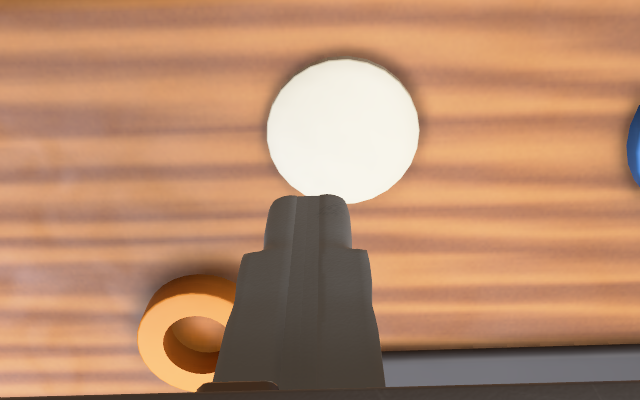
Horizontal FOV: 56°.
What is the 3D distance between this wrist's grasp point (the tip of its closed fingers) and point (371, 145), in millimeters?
67

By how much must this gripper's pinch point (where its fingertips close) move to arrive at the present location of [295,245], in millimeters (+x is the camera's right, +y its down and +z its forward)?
(-3, 3, -28)

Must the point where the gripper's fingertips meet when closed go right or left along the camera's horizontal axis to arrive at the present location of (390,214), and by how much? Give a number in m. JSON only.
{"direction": "right", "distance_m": 0.031}

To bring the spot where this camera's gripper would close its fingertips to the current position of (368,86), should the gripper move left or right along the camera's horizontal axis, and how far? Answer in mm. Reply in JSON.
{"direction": "right", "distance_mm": 20}

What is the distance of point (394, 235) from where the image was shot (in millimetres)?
245

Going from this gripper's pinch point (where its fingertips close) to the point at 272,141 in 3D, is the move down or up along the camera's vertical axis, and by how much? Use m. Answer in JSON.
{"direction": "up", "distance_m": 0.029}

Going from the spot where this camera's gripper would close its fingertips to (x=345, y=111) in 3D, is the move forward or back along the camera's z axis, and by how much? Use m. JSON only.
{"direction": "forward", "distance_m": 0.052}

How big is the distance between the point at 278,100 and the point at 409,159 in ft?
0.173

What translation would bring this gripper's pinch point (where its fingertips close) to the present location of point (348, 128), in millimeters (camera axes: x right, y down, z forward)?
(13, -33, 55)

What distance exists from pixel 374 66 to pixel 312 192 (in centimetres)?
5.2

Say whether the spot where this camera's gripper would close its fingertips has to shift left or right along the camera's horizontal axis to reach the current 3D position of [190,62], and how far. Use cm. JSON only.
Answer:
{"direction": "left", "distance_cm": 4.3}

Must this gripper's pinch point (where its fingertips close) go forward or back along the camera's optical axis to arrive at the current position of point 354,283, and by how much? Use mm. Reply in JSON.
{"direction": "back", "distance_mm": 44}

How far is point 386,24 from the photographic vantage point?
0.210 m

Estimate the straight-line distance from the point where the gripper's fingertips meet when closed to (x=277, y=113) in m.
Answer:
0.067

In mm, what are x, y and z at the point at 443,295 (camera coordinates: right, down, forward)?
(52, 40, 257)

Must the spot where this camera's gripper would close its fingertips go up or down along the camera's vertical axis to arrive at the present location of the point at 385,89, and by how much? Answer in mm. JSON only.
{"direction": "up", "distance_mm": 46}

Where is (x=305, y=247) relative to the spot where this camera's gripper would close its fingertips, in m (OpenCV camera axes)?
(-0.001, 0.003, -0.029)

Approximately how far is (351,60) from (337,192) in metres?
0.049

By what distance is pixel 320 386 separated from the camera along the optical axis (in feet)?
0.307

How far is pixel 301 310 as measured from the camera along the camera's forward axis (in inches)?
4.46
